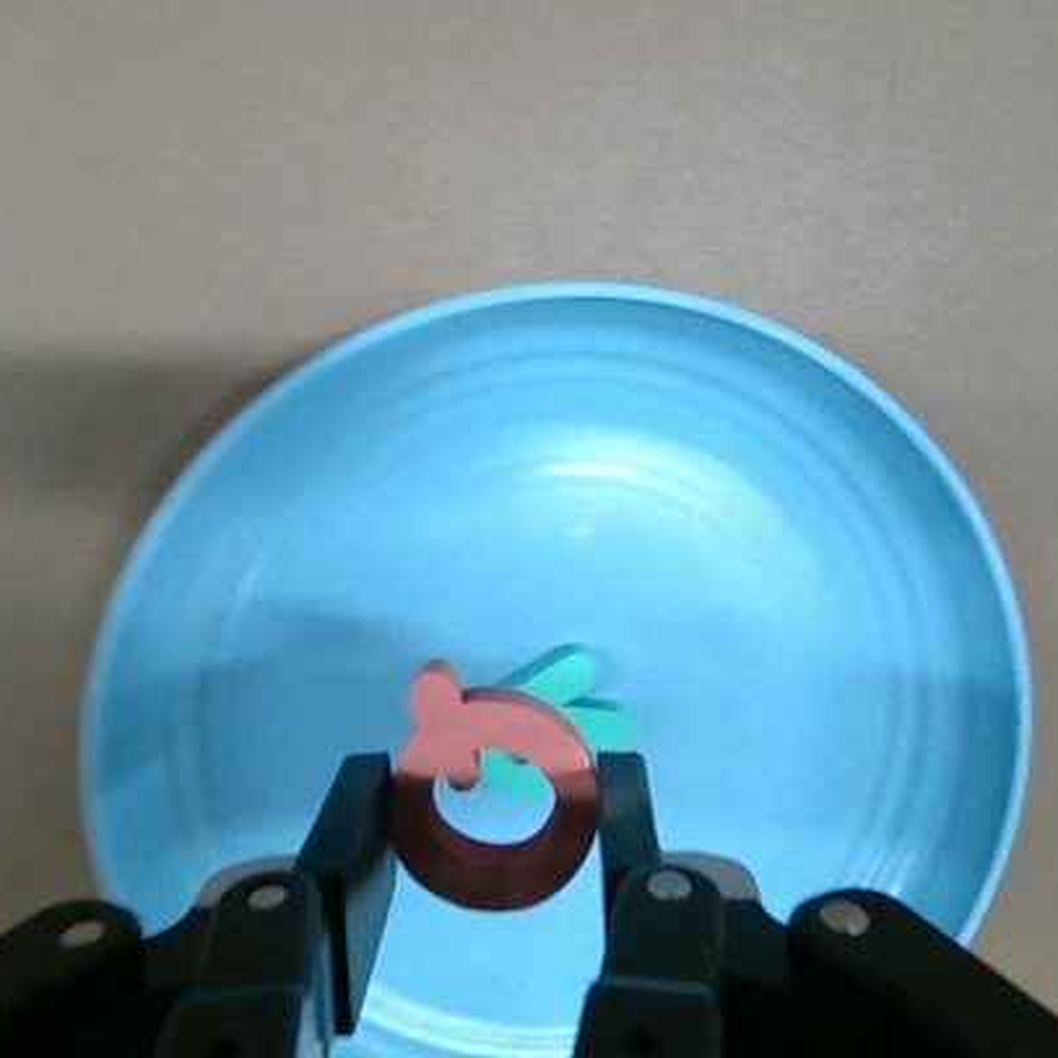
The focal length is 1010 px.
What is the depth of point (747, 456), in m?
0.219
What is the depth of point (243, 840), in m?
0.216
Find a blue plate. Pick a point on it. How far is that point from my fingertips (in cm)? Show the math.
Where the fingertips would meet: pixel (493, 804), depth ≈ 16.4 cm
Blue plate: pixel (638, 479), depth ≈ 22.0 cm
Ahead = object depth - fingertip depth = 22.0 - 16.4 = 5.6 cm
Right of the fingertips ≈ 2.8 cm
Down from the fingertips ≈ -5.1 cm
Total distance = √(ahead² + right² + down²) = √(5.6² + 2.8² + (-5.1)²) = 8.1 cm
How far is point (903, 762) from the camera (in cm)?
23.0
